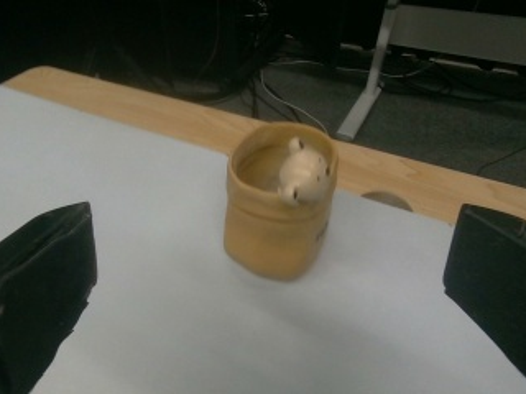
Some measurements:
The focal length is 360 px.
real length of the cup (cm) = 10.7
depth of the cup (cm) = 21.4
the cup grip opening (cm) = 6.3
